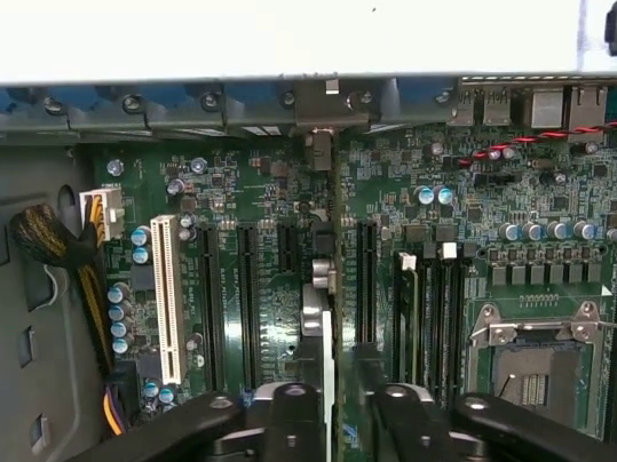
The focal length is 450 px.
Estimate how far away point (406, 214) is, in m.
0.235
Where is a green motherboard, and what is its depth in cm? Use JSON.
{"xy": [278, 184], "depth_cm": 23.0}
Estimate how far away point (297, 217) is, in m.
0.233
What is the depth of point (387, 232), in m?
0.235
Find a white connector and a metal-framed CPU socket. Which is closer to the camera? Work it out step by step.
White connector: pixel (165, 300), depth ≈ 22.4 cm
Metal-framed CPU socket: pixel (540, 357), depth ≈ 24.8 cm
Depths: 22.4 < 24.8
Closer: white connector
